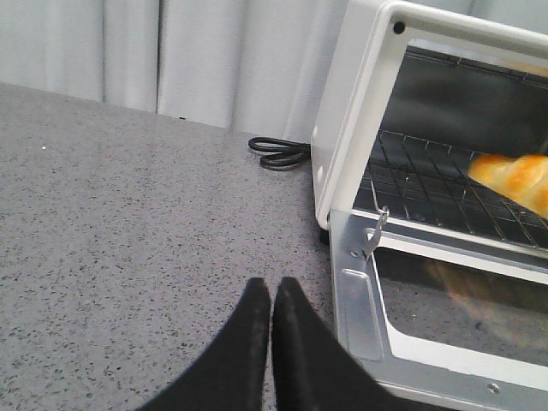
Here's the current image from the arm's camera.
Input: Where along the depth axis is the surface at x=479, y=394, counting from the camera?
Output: Roughly 213 millimetres from the viewpoint.
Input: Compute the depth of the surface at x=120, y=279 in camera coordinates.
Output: Estimated at 289 millimetres.
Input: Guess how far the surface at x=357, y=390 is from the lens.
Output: About 62 millimetres from the camera.
